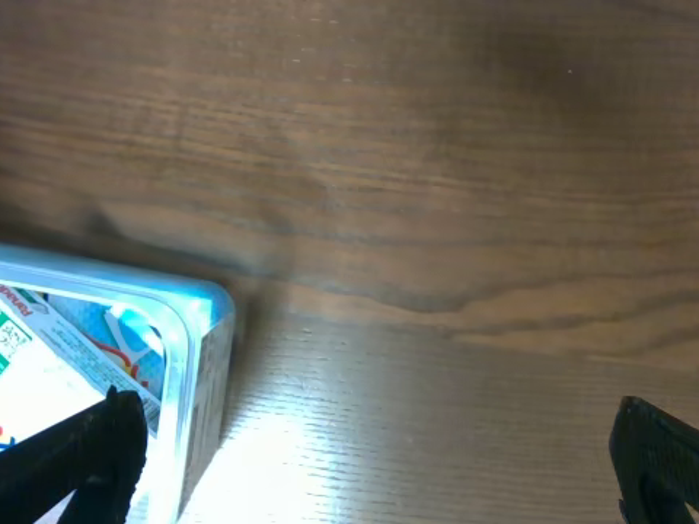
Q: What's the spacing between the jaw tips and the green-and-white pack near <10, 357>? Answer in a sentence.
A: The gap between the jaw tips and the green-and-white pack near <10, 357> is about 20.1 cm.
